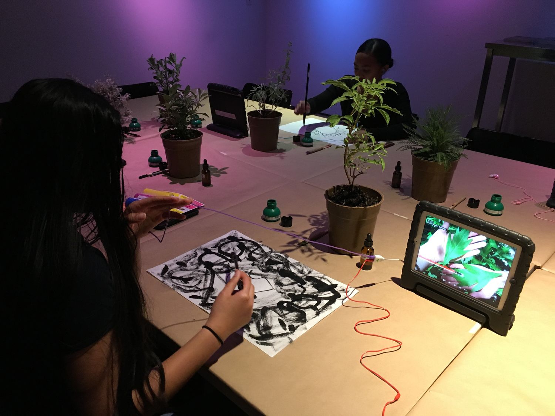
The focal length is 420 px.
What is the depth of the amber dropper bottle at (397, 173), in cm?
165.8
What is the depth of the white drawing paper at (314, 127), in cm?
235.4
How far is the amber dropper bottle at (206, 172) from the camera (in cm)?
164.9
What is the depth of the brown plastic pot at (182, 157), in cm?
168.4
